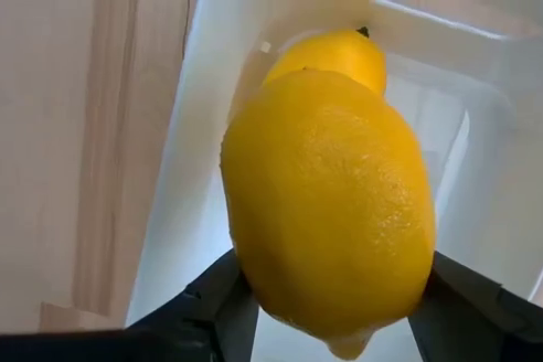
- Camera distance of the yellow lemon located at column 326, row 178, in inches? No need to be exact.
- The yellow lemon located at column 326, row 178 sits about 3 in away.
- teleop here, will the yellow lemon located at column 326, row 178 fit between the pads at 3 in open?
- yes
- How long is the yellow lemon located at column 326, row 178 physically, in inches? No need to be exact.
- close to 3 in
